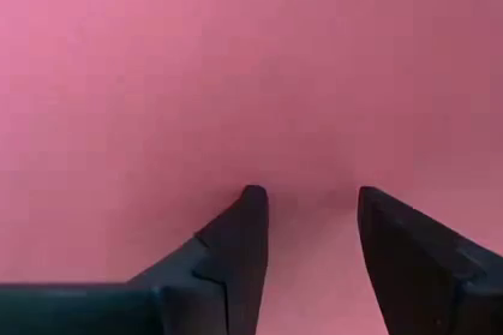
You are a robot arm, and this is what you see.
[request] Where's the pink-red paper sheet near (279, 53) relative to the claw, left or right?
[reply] Left
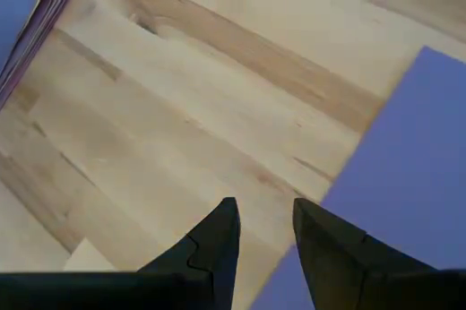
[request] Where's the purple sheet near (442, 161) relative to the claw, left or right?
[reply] Right
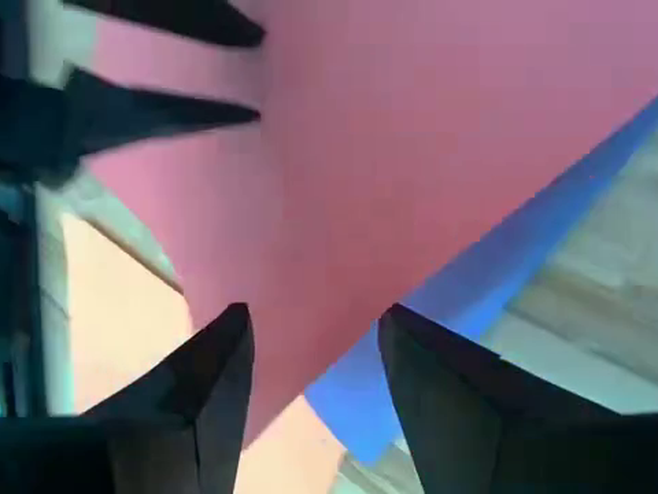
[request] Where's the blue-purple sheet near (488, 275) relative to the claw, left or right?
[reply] Right
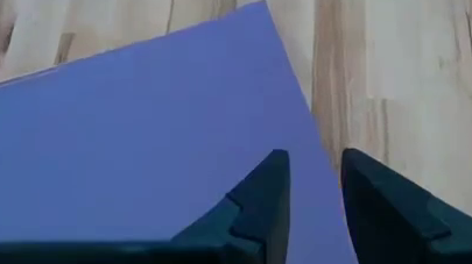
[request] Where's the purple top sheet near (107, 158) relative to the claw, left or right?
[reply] Left
